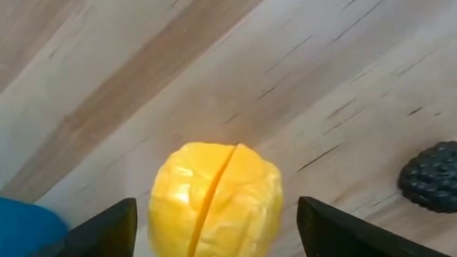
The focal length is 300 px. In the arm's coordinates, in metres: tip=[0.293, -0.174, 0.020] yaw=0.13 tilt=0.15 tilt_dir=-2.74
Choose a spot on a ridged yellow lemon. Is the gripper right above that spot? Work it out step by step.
Ridged yellow lemon: pixel (213, 221)
Going straight down, the gripper lands at: (221, 209)
Error right in the picture: about -0.002 m
Error up in the picture: about 0.006 m, after correcting for the viewing angle (in raw pixels, the point is below the landing spot)
Picture right, in the arm's axes = (cos(yaw), sin(yaw)) = (cos(0.13), sin(0.13)) = (0.992, 0.130)
Picture up, in the arm's axes = (-sin(yaw), cos(yaw)) = (-0.130, 0.992)
Move = error right * picture right + error up * picture up = -0.002 * (0.992, 0.130) + 0.006 * (-0.130, 0.992) = (-0.003, 0.006) m
Goal = tip + move = (0.293, -0.174) + (-0.003, 0.006) = (0.290, -0.168) m
Distance to move = sqrt((-0.003)^2 + 0.006^2) = 0.007 m
Lined up (within 0.02 m)? 0.007 < 0.02, so yes
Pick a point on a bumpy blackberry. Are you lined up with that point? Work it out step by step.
Bumpy blackberry: pixel (438, 176)
Going straight down, the gripper lands at: (221, 209)
Error right in the picture: about 0.078 m
Error up in the picture: about 0.011 m
Picture right, in the arm's axes = (cos(yaw), sin(yaw)) = (cos(0.13), sin(0.13)) = (0.992, 0.130)
Picture up, in the arm's axes = (-sin(yaw), cos(yaw)) = (-0.130, 0.992)
Move = error right * picture right + error up * picture up = 0.078 * (0.992, 0.130) + 0.011 * (-0.130, 0.992) = (0.076, 0.021) m
Goal = tip + move = (0.293, -0.174) + (0.076, 0.021) = (0.369, -0.153) m
Distance to move = sqrt(0.076^2 + 0.021^2) = 0.079 m
Lined up (within 0.02 m)? 0.079 >= 0.02, so no
